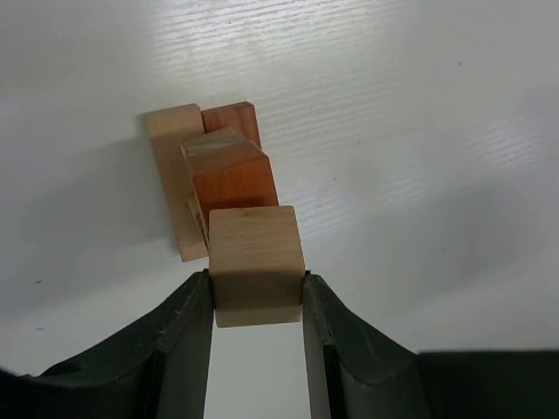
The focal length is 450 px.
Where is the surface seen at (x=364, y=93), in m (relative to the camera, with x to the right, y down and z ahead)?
(0.053, -0.073, 0.282)

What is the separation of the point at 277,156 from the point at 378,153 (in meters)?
0.07

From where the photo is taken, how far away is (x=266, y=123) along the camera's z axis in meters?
0.27

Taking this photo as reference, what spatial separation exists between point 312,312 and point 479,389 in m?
0.08

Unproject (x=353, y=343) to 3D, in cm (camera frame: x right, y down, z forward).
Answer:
(1.4, 2.5, 8.3)

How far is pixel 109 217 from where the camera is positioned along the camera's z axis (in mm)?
262

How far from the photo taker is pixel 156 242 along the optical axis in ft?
0.91

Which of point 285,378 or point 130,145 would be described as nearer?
point 130,145

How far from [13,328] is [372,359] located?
0.27 m

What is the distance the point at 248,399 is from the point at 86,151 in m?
0.22

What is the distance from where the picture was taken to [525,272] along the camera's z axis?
0.38 m

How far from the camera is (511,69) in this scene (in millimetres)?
307

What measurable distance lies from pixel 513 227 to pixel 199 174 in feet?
0.96

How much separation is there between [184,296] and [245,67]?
0.574ft

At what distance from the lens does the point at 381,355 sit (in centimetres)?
7.6

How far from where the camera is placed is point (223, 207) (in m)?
0.17

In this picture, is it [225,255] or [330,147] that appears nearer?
[225,255]

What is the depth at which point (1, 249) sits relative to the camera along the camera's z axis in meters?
0.25

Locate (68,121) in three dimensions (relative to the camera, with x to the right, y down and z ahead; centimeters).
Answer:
(-11.3, -4.7, 23.9)

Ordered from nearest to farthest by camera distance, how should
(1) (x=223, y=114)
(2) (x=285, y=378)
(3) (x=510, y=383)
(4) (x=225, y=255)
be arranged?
(3) (x=510, y=383) → (4) (x=225, y=255) → (1) (x=223, y=114) → (2) (x=285, y=378)

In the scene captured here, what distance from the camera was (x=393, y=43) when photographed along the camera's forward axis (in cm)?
27.7

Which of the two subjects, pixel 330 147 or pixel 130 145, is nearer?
pixel 130 145

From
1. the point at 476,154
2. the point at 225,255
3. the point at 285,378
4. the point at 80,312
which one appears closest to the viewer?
the point at 225,255
